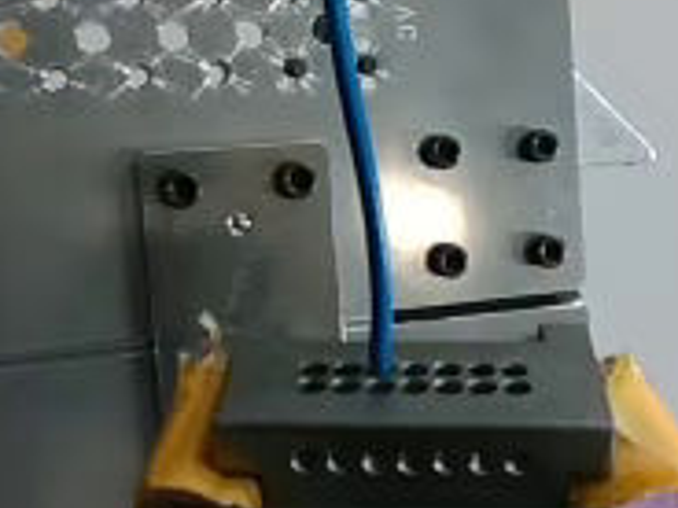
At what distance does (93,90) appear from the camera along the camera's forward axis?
0.935 ft

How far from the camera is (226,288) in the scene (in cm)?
29.2

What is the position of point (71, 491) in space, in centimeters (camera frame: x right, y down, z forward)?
(-6.8, 6.1, 29.1)

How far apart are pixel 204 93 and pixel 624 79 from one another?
149 mm

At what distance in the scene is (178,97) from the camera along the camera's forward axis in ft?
0.952

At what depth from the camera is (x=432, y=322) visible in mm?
310

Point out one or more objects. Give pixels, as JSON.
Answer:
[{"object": "connector", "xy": [407, 410]}]

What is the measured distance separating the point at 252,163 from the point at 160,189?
2.5 centimetres

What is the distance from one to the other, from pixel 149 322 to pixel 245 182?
4.4 cm

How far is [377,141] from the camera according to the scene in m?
0.304

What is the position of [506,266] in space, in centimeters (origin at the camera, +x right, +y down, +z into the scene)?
(4.8, 0.4, 31.4)

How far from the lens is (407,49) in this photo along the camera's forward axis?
0.304 meters

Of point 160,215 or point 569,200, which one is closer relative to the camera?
point 160,215

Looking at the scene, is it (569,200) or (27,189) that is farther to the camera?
(569,200)

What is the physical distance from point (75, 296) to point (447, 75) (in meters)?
0.116

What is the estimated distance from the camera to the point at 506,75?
311 mm

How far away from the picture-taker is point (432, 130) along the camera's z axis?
0.307 m
